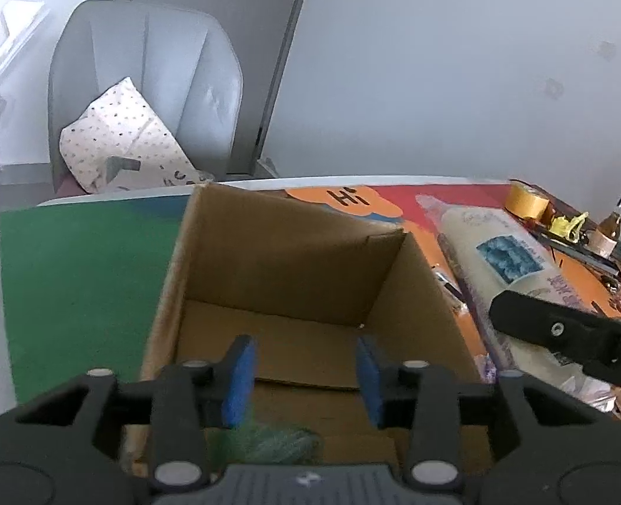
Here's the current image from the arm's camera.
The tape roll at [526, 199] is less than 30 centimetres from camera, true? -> No.
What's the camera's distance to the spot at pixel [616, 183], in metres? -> Depth: 0.961 metres.
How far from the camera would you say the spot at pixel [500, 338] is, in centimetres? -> It's about 16.5 centimetres away.
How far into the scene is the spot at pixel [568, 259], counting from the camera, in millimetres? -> Close to 684 millimetres.
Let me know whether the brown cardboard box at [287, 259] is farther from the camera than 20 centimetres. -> Yes.
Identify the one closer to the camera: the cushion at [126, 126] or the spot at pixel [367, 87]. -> That's the cushion at [126, 126].
